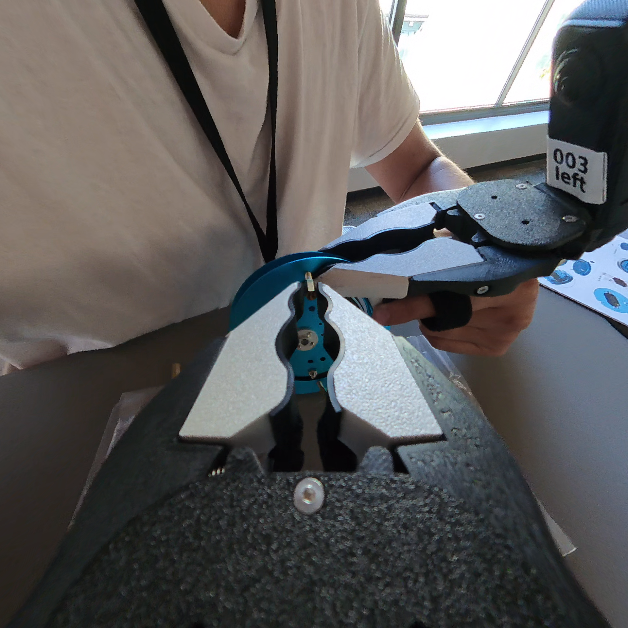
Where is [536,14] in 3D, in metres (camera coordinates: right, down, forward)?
(1.498, -2.015, 1.773)

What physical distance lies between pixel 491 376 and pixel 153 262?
32.1 centimetres

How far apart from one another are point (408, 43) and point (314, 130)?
2.07 m

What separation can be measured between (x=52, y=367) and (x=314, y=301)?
0.24 meters

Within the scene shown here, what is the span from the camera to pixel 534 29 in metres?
1.82

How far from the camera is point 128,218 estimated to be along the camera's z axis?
0.622ft

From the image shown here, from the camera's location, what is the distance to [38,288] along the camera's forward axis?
188 millimetres

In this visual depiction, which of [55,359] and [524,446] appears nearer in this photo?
[524,446]

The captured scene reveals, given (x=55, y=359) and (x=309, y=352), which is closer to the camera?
(x=309, y=352)

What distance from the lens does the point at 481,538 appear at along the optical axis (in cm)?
4.4

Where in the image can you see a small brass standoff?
(310, 282)

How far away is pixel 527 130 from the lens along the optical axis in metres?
2.11

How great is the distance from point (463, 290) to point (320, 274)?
8.0 centimetres

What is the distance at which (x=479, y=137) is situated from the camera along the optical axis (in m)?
1.97

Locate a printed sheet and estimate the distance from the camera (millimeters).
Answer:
(604,288), 332 millimeters

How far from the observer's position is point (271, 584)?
4.0cm

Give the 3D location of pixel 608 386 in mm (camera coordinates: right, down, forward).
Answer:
(282, 69, 252)

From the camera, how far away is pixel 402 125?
0.33 meters
